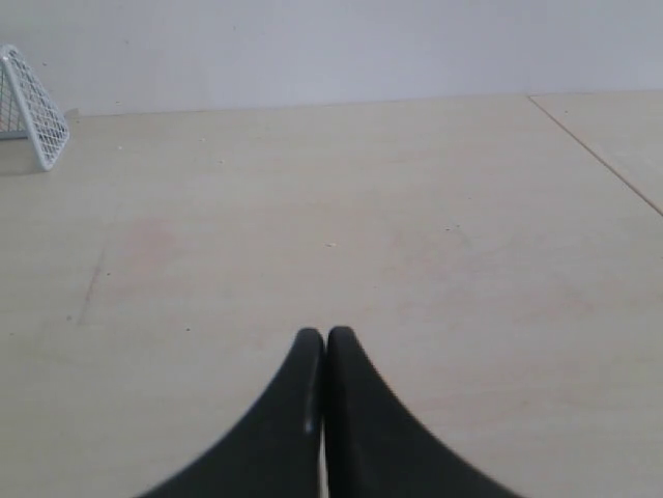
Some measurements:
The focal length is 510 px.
Taking depth into account, what's the distance between the spot at pixel (380,212) and the goal @ (33,107)?
=> Best guess: 0.375 m.
